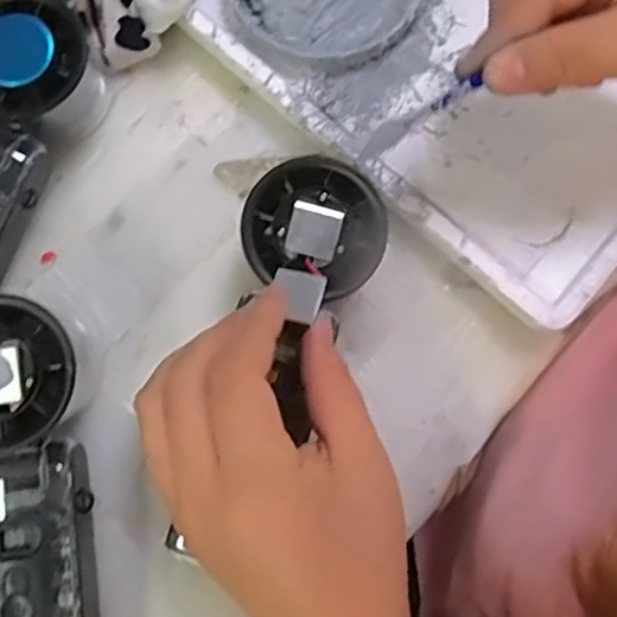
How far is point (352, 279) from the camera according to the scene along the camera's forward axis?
0.29 metres

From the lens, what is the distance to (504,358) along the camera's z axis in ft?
1.11

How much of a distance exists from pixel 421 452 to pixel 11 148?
22.8 centimetres

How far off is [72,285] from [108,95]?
0.319 feet

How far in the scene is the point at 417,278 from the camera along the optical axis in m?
0.34

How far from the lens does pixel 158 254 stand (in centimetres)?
34.3

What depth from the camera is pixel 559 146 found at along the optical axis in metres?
0.32

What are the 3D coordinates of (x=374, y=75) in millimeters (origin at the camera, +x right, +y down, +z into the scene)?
(33, -116, 336)

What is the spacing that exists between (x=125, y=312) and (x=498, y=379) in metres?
0.18

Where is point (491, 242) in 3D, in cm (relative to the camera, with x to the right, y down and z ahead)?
(8.5, -3.2, 32.7)

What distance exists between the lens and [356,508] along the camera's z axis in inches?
9.77

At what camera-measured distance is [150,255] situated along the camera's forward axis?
34.2cm

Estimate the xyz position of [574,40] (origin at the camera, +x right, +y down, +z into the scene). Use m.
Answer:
(0.092, -0.093, 0.234)

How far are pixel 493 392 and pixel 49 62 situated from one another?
0.25 meters

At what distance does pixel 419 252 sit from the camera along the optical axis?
0.34m

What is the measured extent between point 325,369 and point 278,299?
0.03 metres

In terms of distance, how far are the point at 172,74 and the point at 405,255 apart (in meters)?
0.15

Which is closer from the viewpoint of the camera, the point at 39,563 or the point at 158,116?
the point at 39,563

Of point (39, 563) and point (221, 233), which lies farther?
point (221, 233)

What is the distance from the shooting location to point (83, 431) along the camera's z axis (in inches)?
13.01
